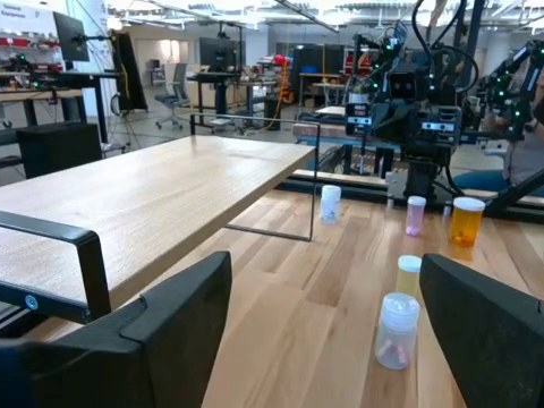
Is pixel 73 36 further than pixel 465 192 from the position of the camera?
Yes

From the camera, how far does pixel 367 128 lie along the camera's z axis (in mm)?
592

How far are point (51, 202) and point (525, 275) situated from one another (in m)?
0.548

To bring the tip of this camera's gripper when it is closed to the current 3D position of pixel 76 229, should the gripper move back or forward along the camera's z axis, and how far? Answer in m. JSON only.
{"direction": "forward", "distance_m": 0.054}

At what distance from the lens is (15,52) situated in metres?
4.054

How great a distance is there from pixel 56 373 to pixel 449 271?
0.083m

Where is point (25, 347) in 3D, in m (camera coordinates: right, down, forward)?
(-0.023, 0.013, 0.036)

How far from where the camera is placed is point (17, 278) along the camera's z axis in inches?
7.45

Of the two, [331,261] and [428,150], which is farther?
[428,150]

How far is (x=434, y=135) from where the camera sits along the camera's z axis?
0.526 meters

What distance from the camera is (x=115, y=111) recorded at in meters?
4.559

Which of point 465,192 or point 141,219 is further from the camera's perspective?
point 465,192

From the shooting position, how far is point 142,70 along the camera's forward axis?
14.964ft

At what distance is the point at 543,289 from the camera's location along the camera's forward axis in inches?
17.11

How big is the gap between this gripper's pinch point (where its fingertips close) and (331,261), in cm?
40.6

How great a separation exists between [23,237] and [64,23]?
4541 mm

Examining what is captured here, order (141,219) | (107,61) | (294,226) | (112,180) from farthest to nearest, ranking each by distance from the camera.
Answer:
(107,61) → (294,226) → (112,180) → (141,219)

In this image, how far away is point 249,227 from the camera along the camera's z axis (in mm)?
615

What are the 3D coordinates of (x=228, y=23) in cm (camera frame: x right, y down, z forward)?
(-49.3, -207.8, 427.1)

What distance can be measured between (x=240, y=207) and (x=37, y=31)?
16.689ft

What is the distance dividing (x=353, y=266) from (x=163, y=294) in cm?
44.0

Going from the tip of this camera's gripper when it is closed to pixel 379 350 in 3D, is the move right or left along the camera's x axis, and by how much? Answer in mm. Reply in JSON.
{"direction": "right", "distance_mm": 79}

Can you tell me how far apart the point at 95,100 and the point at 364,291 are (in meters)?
4.284

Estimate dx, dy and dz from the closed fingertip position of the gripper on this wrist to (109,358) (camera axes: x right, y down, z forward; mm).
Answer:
(-39, 0, -60)

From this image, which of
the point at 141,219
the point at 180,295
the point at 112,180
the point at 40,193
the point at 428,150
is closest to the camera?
the point at 180,295

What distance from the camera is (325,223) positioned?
2.077ft

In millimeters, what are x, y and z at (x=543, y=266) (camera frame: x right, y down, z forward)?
(388, 90, 490)
